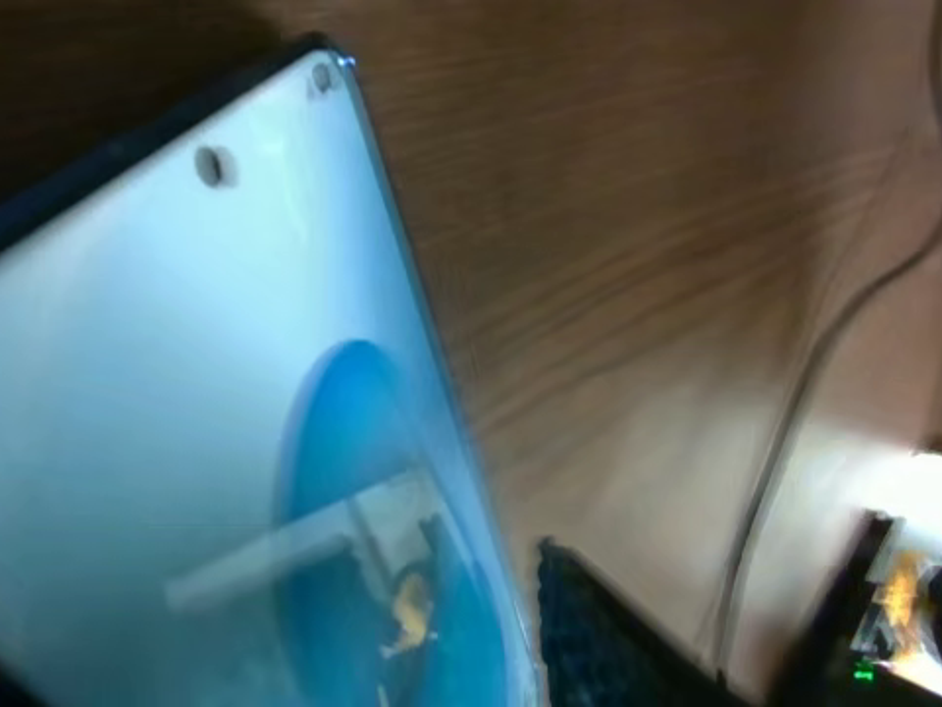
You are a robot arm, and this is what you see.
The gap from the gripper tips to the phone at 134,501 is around 4cm.
